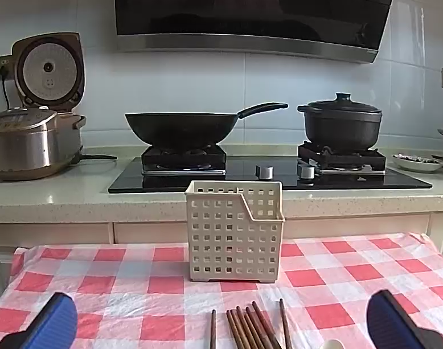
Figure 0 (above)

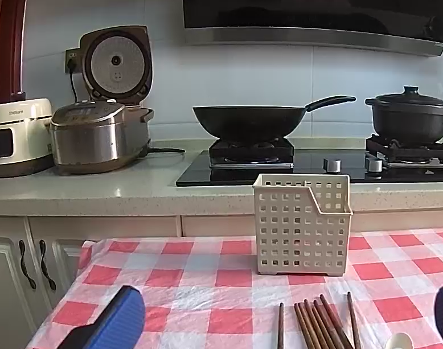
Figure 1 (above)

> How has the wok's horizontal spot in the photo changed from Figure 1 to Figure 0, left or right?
Left.
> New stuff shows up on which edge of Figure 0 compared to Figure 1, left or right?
Right.
